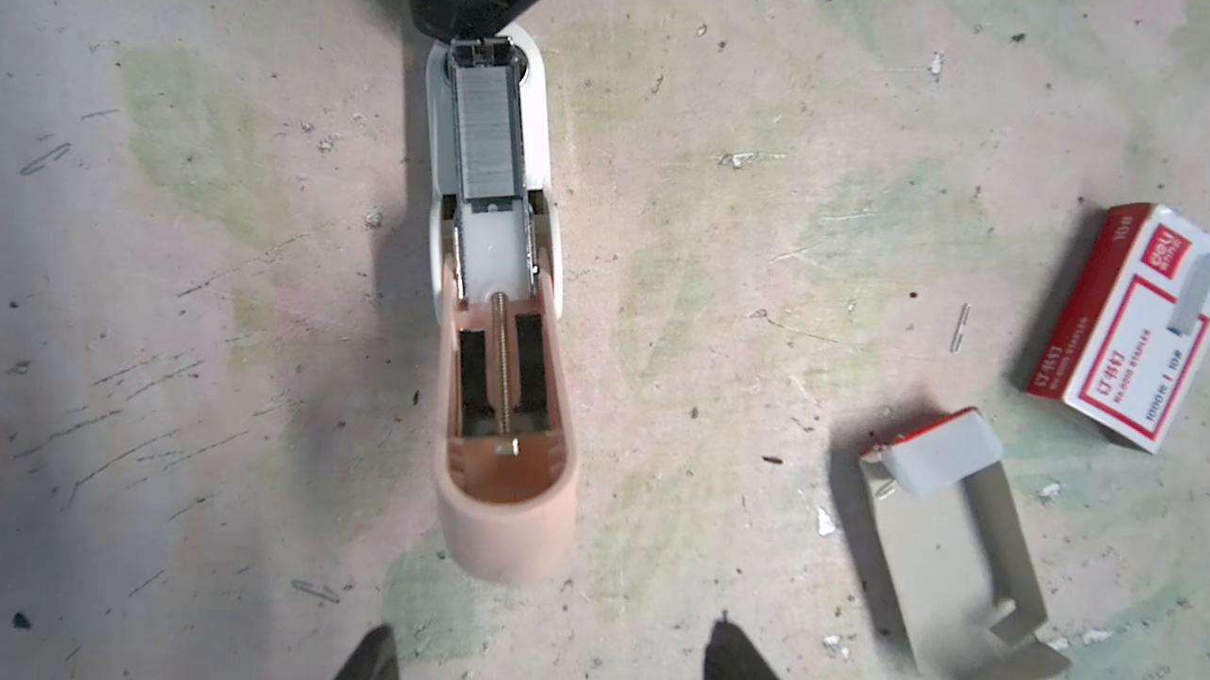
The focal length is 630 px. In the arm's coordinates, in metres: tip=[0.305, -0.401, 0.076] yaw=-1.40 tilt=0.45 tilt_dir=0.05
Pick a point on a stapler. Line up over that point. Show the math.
Stapler: at (495, 308)
Spot straight below the gripper: (527, 495)
Gap right in the image ≈ -0.008 m
Gap up in the image ≈ 0.046 m
Image right, in the arm's axes = (cos(yaw), sin(yaw)) = (cos(-1.40), sin(-1.40)) = (0.170, -0.985)
Image up, in the arm's axes = (-sin(yaw), cos(yaw)) = (0.985, 0.170)
Move = gap right × image right + gap up × image up = -0.008 × (0.170, -0.985) + 0.046 × (0.985, 0.170) = (0.044, 0.016) m
Goal = tip + move = (0.305, -0.401) + (0.044, 0.016) = (0.349, -0.385) m
Length of the move = √(0.044² + 0.016²) = 0.047 m
Lined up already (within 0.02 m)? 0.047 ≥ 0.02, so no
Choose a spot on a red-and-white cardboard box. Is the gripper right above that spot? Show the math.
Red-and-white cardboard box: at (1134, 327)
Spot straight below the gripper: (527, 495)
Gap right in the image ≈ 0.150 m
Gap up in the image ≈ 0.040 m
Image right, in the arm's axes = (cos(yaw), sin(yaw)) = (cos(-1.40), sin(-1.40)) = (0.170, -0.985)
Image up, in the arm's axes = (-sin(yaw), cos(yaw)) = (0.985, 0.170)
Move = gap right × image right + gap up × image up = 0.150 × (0.170, -0.985) + 0.040 × (0.985, 0.170) = (0.065, -0.141) m
Goal = tip + move = (0.305, -0.401) + (0.065, -0.141) = (0.370, -0.542) m
Length of the move = √(0.065² + (-0.141)²) = 0.155 m
Lined up (within 0.02 m)? 0.155 ≥ 0.02, so no
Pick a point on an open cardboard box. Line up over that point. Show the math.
Open cardboard box: at (949, 552)
Spot straight below the gripper: (527, 495)
Gap right in the image ≈ 0.114 m
Gap up in the image ≈ -0.018 m
Image right, in the arm's axes = (cos(yaw), sin(yaw)) = (cos(-1.40), sin(-1.40)) = (0.170, -0.985)
Image up, in the arm's axes = (-sin(yaw), cos(yaw)) = (0.985, 0.170)
Move = gap right × image right + gap up × image up = 0.114 × (0.170, -0.985) + (-0.018) × (0.985, 0.170) = (0.002, -0.115) m
Goal = tip + move = (0.305, -0.401) + (0.002, -0.115) = (0.307, -0.516) m
Length of the move = √(0.002² + (-0.115)²) = 0.115 m
Lined up already (within 0.02 m)? 0.115 ≥ 0.02, so no
